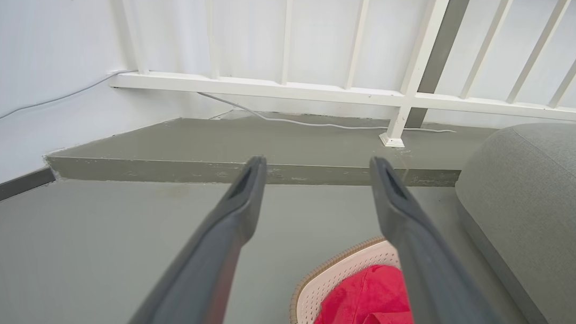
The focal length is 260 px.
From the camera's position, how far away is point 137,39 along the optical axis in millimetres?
678

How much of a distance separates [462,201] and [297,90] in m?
0.534

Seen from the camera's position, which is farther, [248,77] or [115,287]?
[248,77]

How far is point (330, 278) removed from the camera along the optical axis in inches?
18.03

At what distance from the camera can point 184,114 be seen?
0.938 metres

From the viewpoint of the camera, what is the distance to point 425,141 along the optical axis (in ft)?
3.039

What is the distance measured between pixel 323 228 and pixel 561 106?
1026 mm

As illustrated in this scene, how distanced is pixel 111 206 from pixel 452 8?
1.180m

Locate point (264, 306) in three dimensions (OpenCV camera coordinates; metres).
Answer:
(-0.045, 0.283, 0.523)

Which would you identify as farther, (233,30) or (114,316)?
(233,30)

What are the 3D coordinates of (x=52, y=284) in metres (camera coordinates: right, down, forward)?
(-0.462, 0.240, 0.528)

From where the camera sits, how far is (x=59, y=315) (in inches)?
19.07

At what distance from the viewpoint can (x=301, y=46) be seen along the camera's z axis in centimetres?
92.4

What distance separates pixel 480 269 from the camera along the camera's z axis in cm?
58.5

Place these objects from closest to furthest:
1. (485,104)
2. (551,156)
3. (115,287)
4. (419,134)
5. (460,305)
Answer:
(460,305), (551,156), (115,287), (485,104), (419,134)

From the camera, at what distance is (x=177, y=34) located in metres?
0.782

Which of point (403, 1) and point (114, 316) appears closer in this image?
point (114, 316)

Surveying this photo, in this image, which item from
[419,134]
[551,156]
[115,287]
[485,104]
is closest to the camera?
[551,156]

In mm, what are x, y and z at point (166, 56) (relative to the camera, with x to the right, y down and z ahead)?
(-364, -317, 790)

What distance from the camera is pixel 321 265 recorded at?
0.431 m

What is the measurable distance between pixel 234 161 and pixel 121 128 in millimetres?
370

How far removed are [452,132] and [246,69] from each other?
85.8 centimetres

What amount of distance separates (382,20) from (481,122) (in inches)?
25.56
